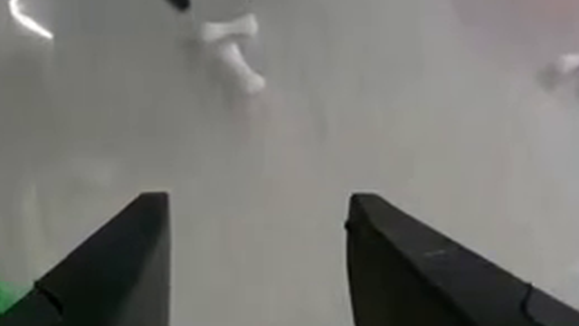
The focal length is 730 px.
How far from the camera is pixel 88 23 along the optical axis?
1.009 ft

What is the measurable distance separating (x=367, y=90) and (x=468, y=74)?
0.044 metres

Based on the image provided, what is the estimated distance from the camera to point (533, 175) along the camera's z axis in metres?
0.299

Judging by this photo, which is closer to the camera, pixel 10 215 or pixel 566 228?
pixel 10 215

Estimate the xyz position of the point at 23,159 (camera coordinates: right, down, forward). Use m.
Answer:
(-0.105, -0.001, 0.278)

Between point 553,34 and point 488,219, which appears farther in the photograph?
point 553,34

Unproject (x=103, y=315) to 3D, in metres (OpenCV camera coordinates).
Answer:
(-0.018, 0.014, 0.068)

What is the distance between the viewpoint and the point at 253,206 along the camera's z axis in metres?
0.281

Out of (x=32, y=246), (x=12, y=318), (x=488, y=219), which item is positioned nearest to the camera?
(x=12, y=318)

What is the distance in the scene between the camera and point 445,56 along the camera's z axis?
318 mm

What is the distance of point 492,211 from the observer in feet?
0.952

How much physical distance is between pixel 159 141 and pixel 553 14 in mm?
183

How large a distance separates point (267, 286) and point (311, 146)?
6.0 centimetres

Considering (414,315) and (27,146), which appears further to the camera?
(27,146)

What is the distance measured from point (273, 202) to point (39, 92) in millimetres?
107

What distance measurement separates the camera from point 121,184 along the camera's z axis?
278 millimetres

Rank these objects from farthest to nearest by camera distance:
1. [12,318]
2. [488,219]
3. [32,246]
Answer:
[488,219] → [32,246] → [12,318]

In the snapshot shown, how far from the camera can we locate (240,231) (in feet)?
0.905

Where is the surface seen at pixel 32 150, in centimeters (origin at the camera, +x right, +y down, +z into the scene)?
(-10.2, -0.5, 28.0)

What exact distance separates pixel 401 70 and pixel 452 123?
0.031 m

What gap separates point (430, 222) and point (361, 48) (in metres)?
0.081

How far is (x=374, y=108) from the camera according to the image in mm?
304

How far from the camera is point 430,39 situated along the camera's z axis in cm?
32.1
